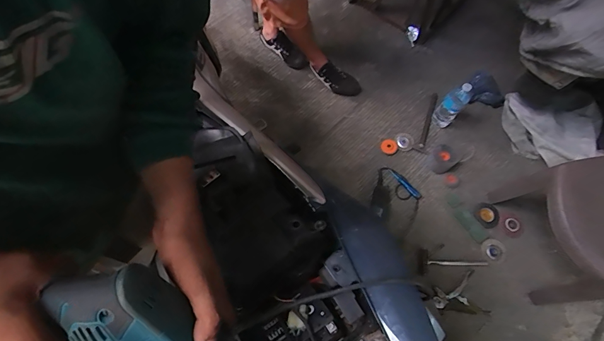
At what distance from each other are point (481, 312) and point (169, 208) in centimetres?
131.4

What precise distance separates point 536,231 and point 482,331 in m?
0.438

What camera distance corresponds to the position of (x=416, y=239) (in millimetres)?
1377

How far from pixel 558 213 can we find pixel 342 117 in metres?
0.854

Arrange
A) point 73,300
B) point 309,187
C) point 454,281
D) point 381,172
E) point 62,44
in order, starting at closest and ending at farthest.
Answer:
1. point 62,44
2. point 73,300
3. point 309,187
4. point 454,281
5. point 381,172

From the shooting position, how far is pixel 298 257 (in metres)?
0.589

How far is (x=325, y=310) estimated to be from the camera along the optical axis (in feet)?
1.713

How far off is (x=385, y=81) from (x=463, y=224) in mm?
690

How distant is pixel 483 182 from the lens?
4.866 ft

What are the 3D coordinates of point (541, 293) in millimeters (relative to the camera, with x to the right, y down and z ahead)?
(854, 436, 1287)

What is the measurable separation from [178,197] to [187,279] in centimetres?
8.3

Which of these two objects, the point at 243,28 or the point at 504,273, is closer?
the point at 504,273

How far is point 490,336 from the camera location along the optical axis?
4.190ft

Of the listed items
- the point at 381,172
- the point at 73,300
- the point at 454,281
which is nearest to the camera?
the point at 73,300

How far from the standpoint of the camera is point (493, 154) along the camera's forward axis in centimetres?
158.8

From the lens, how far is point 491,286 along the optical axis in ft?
4.391

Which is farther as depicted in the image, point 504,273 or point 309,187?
point 504,273

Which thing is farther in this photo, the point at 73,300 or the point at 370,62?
the point at 370,62

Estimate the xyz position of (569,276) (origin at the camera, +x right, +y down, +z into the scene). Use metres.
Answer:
(0.973, 0.384, 1.316)

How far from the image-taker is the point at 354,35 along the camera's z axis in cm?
175.6

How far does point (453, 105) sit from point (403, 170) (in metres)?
0.318

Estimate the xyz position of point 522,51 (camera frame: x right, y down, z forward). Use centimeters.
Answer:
(75.1, -40.5, 123.1)

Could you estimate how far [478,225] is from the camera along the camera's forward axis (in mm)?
1413
